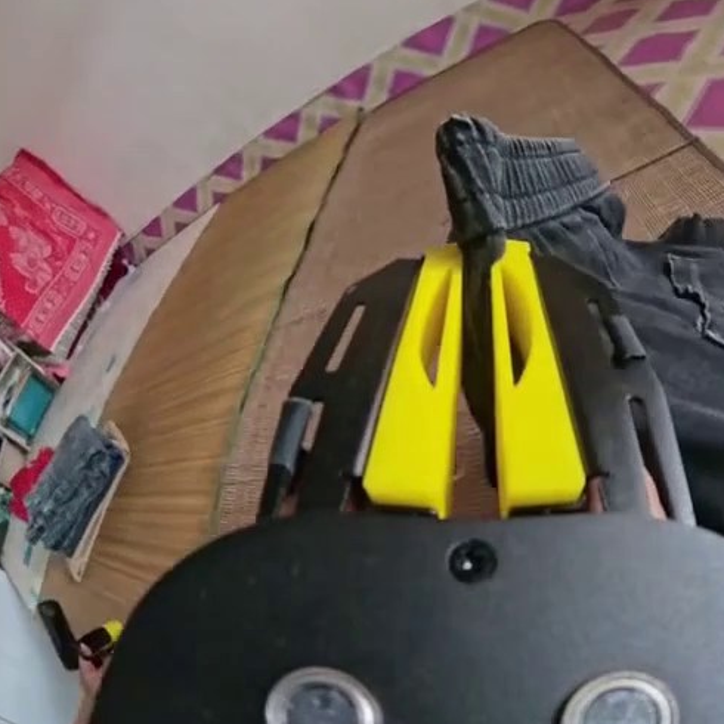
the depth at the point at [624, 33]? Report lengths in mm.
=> Approximately 790 mm.
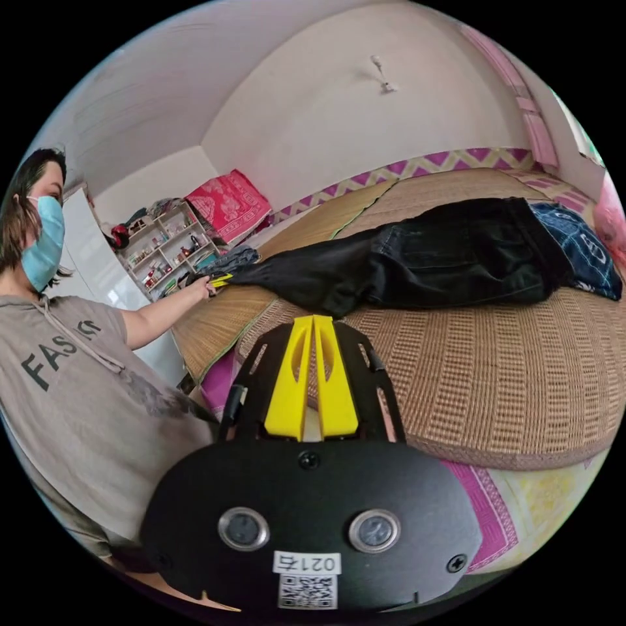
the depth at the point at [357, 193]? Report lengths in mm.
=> Approximately 1586 mm.
